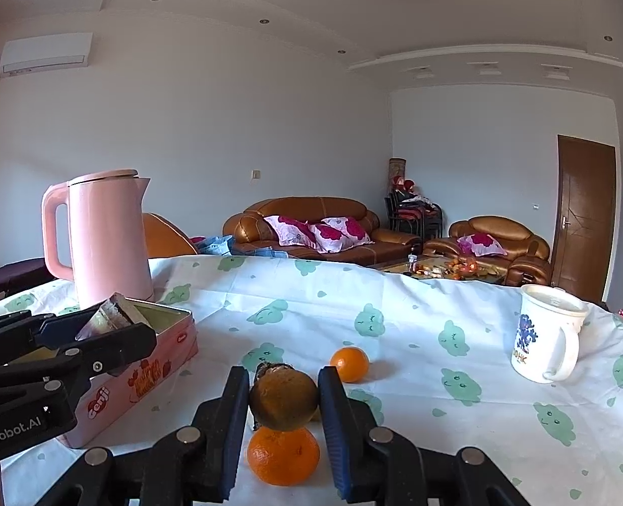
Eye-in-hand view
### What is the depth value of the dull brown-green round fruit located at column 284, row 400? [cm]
Approximately 10.1 cm.

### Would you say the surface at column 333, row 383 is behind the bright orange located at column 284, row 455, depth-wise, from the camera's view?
Nope.

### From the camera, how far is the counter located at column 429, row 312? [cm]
Maybe 41.5 cm.

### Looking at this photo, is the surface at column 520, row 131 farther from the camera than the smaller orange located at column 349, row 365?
Yep.

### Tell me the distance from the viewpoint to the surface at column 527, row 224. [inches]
Estimated at 131.7 in.

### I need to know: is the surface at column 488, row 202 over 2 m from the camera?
Yep.

